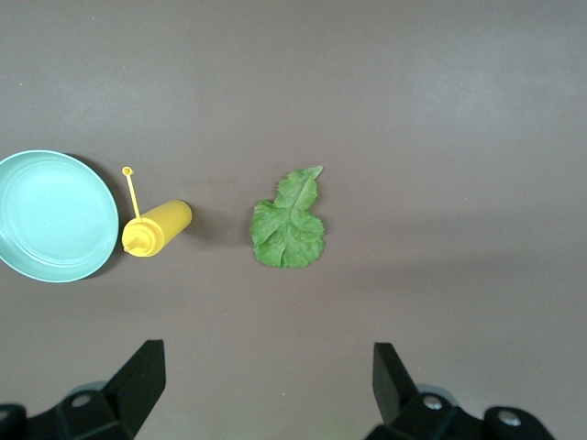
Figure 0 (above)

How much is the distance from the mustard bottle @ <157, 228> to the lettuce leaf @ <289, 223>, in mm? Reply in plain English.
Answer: distance from the mustard bottle @ <157, 228> to the lettuce leaf @ <289, 223> is roughly 200 mm
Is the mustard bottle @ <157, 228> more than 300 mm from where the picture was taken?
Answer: Yes.
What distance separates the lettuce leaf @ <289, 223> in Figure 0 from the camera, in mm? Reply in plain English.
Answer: The distance from the camera to the lettuce leaf @ <289, 223> in Figure 0 is 543 mm.
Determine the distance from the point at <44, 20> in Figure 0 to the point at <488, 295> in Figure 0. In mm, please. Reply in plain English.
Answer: The direct distance between the point at <44, 20> in Figure 0 and the point at <488, 295> in Figure 0 works out to 786 mm.
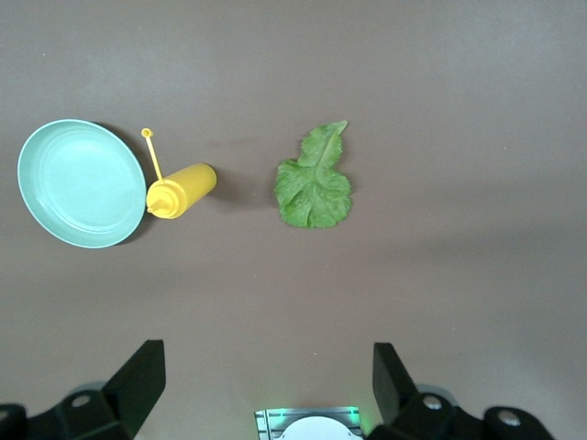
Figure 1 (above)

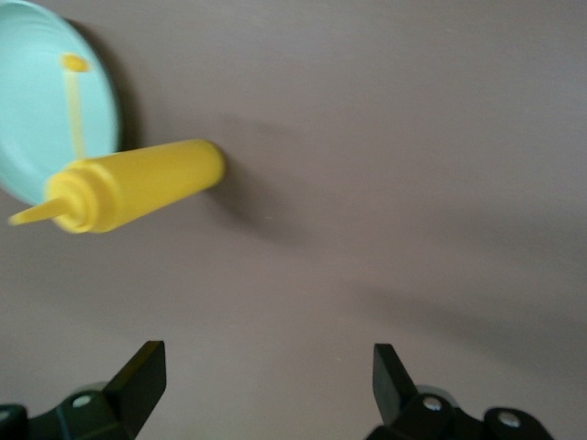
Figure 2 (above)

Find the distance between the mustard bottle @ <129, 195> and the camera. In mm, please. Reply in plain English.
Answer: The distance from the camera to the mustard bottle @ <129, 195> comes out to 224 mm.
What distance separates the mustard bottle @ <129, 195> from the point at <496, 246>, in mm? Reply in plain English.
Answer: The real-world distance between the mustard bottle @ <129, 195> and the point at <496, 246> is approximately 278 mm.
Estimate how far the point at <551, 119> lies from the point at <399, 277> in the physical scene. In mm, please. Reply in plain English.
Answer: The actual distance between the point at <399, 277> and the point at <551, 119> is close to 166 mm.
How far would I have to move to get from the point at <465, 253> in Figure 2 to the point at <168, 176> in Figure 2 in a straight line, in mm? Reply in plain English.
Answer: As the crow flies, the point at <465, 253> in Figure 2 to the point at <168, 176> in Figure 2 is 246 mm.
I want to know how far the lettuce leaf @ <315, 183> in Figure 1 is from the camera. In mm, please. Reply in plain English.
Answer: Relative to the camera, the lettuce leaf @ <315, 183> in Figure 1 sits at a depth of 529 mm.
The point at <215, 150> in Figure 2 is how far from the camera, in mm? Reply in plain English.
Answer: The point at <215, 150> in Figure 2 is at a depth of 325 mm.
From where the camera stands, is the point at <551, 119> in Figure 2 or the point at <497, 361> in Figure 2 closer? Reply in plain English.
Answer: Between the point at <551, 119> in Figure 2 and the point at <497, 361> in Figure 2, the one that comes first in depth is the point at <551, 119> in Figure 2.
